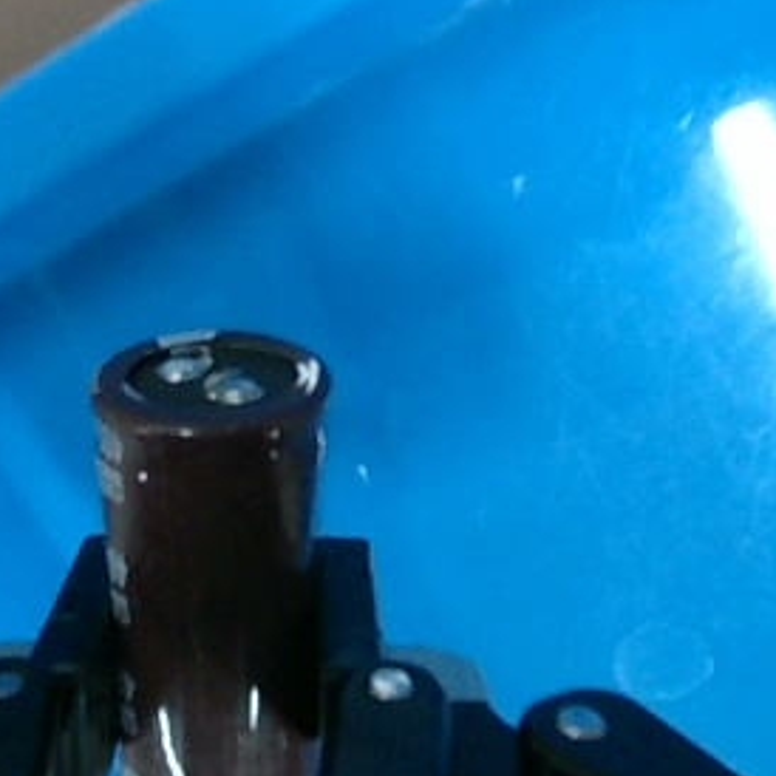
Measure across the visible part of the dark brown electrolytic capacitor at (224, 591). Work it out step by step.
Real size ≈ 2.4 cm
Opposite edges: (111, 591), (315, 591)
Size in pixels = 315 − 111 = 204 px
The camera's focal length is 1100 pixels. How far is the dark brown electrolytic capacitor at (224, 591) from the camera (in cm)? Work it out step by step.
Distance from the camera = focal length × real size / size in pixels = 1100 × 2.4 / 204 = 12.9 cm
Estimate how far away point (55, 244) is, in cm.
17.6
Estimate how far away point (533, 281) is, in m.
0.17
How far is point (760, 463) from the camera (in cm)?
17.3
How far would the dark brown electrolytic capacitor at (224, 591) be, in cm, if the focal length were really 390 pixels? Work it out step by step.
Distance from the camera = focal length × real size / size in pixels = 390 × 2.4 / 204 = 4.6 cm
